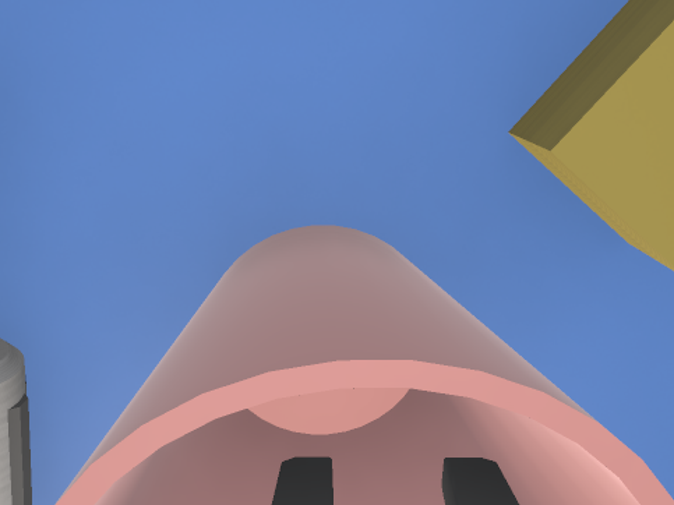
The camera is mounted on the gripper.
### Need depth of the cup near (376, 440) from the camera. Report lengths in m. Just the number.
0.158

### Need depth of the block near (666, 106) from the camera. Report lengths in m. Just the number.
0.124

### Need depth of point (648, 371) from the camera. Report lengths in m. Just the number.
0.169

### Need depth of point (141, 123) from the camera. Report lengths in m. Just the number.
0.141

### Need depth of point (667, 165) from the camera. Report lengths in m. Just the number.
0.127

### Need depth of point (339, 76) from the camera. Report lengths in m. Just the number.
0.142

